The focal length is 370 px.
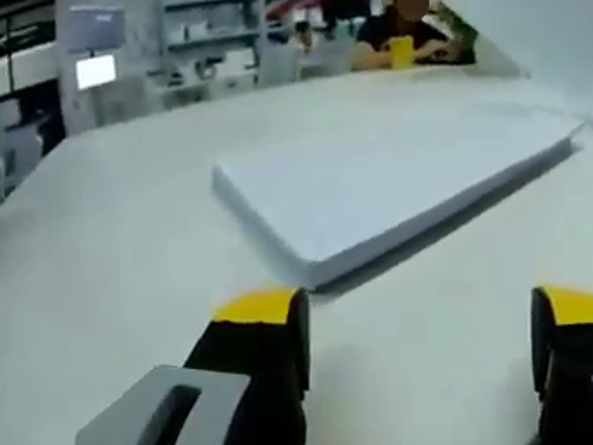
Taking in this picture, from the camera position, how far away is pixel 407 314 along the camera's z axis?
0.155 m

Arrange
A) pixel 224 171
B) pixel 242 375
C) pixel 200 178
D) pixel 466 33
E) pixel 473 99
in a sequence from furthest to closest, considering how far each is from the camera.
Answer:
pixel 466 33
pixel 473 99
pixel 200 178
pixel 224 171
pixel 242 375

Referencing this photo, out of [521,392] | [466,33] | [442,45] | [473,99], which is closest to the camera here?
[521,392]

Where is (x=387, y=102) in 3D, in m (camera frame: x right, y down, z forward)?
(0.162, -0.219, 0.625)

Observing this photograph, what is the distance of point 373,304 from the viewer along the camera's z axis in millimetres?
166

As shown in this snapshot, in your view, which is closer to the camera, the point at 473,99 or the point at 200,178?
the point at 200,178

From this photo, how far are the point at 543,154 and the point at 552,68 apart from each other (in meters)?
0.200

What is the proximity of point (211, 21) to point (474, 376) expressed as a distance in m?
5.548

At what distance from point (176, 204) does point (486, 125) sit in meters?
0.320

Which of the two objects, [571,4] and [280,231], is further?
[571,4]

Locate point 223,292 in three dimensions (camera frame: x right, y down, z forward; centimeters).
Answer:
(-4.2, 3.9, 20.0)

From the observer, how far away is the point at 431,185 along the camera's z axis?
22.6cm

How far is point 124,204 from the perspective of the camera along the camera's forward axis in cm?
35.8

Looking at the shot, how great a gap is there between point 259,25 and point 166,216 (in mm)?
5358

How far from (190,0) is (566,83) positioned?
5425 mm

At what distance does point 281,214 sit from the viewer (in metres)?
0.233

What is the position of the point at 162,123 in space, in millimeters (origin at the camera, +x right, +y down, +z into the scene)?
(-353, -225, 868)

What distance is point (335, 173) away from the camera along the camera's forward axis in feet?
0.925

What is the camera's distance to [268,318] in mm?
103

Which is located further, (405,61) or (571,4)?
(405,61)

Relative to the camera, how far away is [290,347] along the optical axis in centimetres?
9.4

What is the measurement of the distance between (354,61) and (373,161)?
123.2cm

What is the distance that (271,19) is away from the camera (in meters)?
4.830
